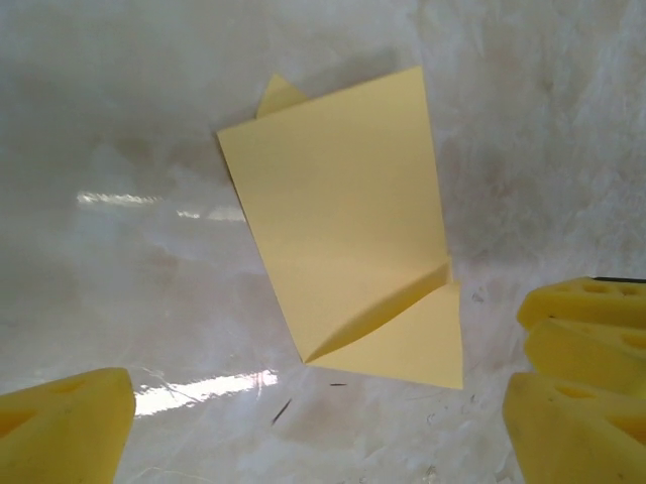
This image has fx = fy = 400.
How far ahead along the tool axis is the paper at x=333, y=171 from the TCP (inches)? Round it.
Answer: Around 4 in to go.
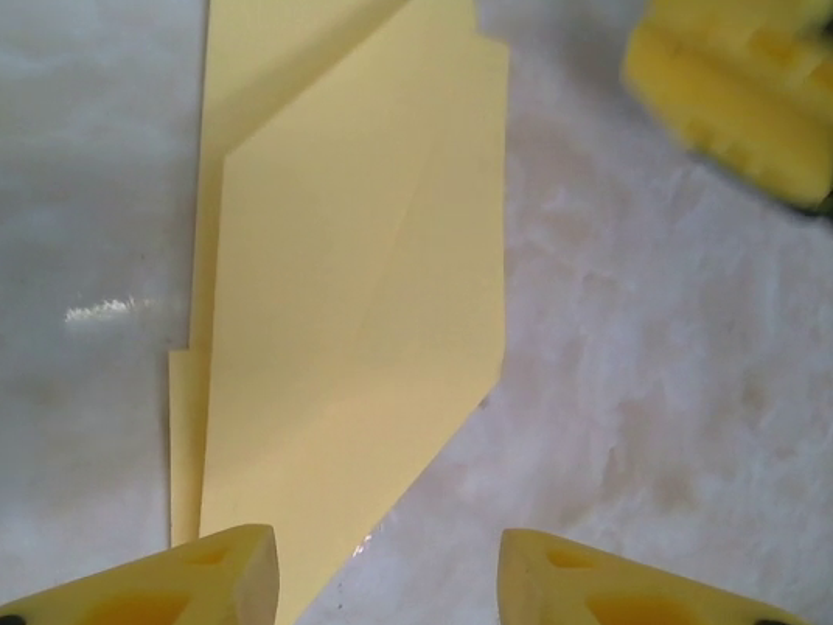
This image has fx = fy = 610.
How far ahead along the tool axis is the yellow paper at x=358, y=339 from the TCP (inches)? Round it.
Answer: Around 3 in to go.
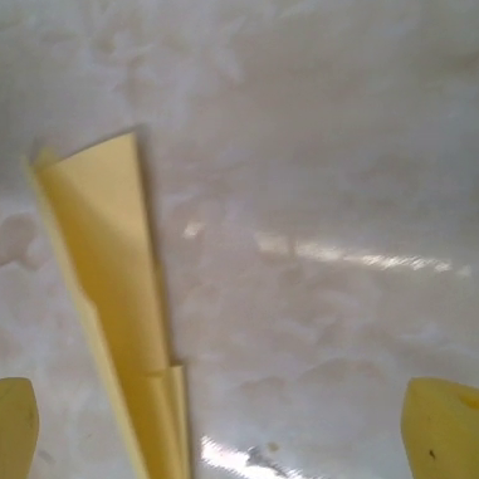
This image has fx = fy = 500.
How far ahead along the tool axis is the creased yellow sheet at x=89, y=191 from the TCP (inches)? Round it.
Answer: Around 6 in to go.
